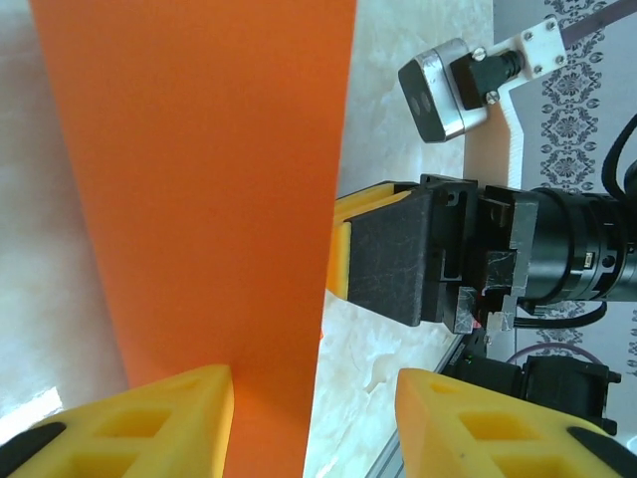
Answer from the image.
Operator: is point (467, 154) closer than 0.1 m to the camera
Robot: nope
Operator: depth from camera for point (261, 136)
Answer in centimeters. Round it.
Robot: 8
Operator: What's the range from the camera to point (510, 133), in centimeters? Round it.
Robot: 15
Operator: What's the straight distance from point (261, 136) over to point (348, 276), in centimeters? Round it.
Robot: 9
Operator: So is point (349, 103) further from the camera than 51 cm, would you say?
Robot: nope
